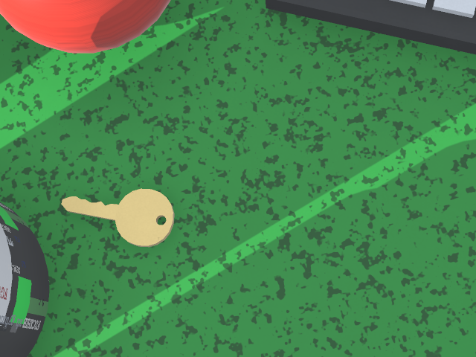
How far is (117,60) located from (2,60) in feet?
0.163

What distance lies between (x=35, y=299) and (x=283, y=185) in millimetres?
105

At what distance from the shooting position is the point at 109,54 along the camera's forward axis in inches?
13.45

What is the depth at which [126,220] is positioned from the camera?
321 mm

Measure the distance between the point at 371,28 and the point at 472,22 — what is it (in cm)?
4.0

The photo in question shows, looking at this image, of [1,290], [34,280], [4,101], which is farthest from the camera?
[4,101]

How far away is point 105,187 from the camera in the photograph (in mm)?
328

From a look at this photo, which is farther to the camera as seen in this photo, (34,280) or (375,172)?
(375,172)

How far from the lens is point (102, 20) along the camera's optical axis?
0.292m

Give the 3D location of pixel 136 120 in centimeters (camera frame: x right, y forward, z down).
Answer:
(-4.2, 33.4, -2.4)

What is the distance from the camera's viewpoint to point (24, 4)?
0.288m

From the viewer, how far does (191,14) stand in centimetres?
34.4

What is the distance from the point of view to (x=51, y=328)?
31.7 centimetres

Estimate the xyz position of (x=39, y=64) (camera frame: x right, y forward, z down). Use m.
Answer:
(-0.084, 0.343, -0.048)

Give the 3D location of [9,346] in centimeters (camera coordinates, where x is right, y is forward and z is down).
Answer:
(-8.0, 28.3, 5.9)

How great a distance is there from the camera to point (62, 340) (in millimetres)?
315

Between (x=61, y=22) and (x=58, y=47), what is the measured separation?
19mm

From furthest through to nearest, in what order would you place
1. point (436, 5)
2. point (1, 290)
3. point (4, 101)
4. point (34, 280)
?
point (4, 101), point (436, 5), point (34, 280), point (1, 290)

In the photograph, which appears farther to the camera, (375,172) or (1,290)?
(375,172)

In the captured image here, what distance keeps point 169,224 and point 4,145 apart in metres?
0.078

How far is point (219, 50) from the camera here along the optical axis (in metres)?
0.339

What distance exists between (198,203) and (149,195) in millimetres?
20

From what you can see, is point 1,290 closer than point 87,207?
Yes
